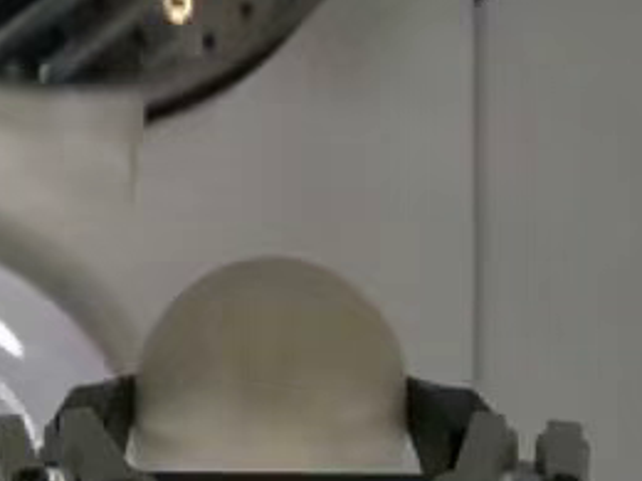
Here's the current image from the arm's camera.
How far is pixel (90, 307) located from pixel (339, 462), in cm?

It's about 28.6 cm.

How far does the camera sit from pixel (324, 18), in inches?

Estimated at 21.6 in.

